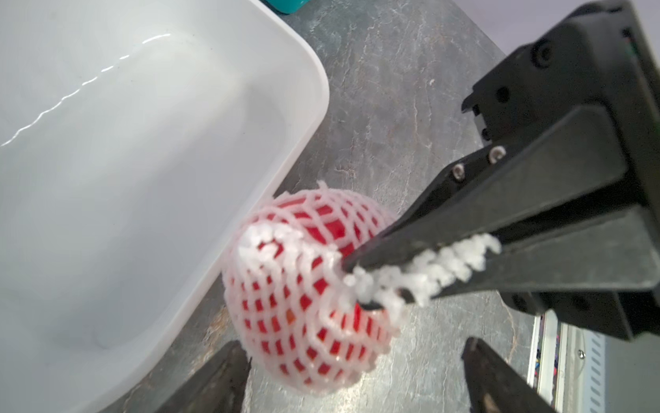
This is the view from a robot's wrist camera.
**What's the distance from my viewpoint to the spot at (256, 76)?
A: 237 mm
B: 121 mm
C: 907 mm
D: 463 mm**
A

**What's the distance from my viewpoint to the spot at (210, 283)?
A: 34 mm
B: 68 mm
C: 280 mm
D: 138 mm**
D

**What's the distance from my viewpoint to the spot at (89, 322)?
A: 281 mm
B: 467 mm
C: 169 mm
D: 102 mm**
C

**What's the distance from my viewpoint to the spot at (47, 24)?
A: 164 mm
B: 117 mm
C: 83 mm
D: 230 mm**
A

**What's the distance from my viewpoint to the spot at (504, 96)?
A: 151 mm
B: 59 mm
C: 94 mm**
C

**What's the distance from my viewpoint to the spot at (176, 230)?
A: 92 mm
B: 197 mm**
B

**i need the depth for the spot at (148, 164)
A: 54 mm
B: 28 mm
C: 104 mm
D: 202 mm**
D

